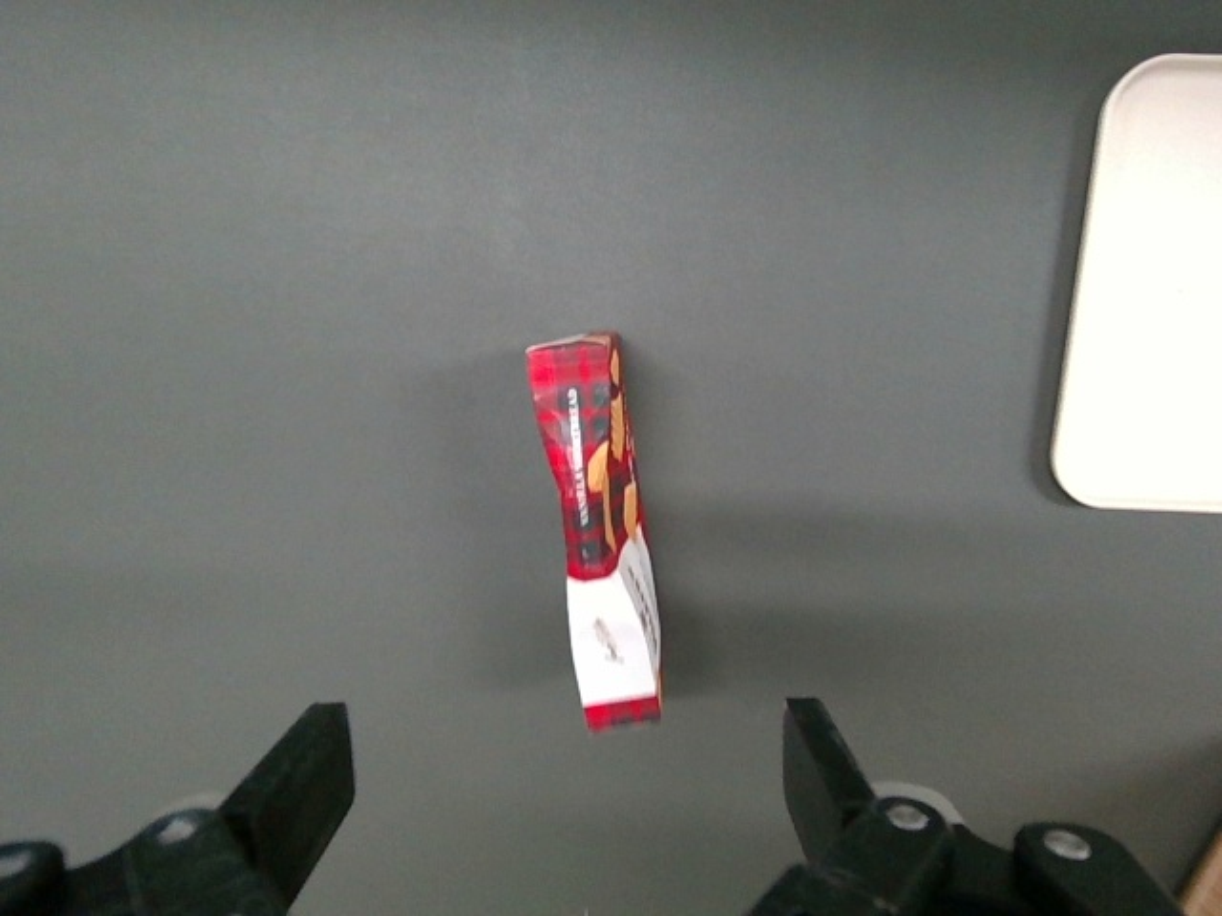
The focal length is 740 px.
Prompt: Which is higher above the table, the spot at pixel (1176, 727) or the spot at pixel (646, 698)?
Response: The spot at pixel (646, 698)

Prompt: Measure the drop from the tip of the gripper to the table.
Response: About 32.0 cm

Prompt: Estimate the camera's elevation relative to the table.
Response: About 47.1 cm

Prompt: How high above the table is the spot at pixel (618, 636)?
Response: About 10.1 cm

